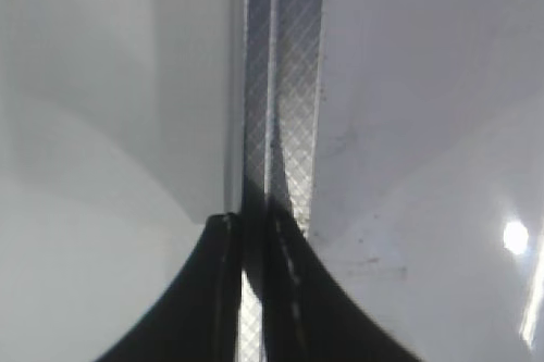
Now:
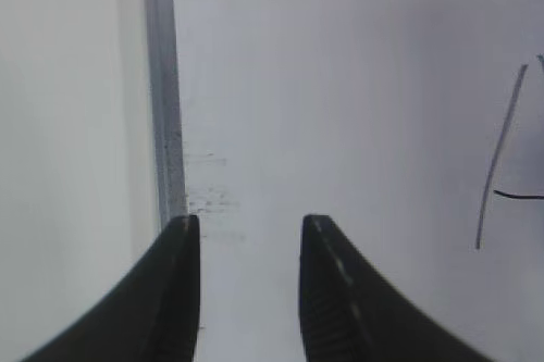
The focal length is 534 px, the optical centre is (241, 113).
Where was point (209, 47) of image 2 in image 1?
out of view
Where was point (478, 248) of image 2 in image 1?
out of view
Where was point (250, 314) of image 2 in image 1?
out of view
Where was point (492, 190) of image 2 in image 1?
out of view
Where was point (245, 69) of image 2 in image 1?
[487, 30]
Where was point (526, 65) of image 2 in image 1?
out of view
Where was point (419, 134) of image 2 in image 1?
out of view
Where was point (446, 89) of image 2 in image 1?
out of view
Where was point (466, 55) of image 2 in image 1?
out of view
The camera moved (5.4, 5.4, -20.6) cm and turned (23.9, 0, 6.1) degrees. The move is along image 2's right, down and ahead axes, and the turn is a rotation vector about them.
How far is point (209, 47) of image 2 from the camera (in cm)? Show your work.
Same point in image 1: out of view, so can't triangulate
Depth ≈ 32.3 cm
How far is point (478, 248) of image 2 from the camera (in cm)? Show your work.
Same point in image 1: out of view, so can't triangulate
Depth ≈ 35.1 cm
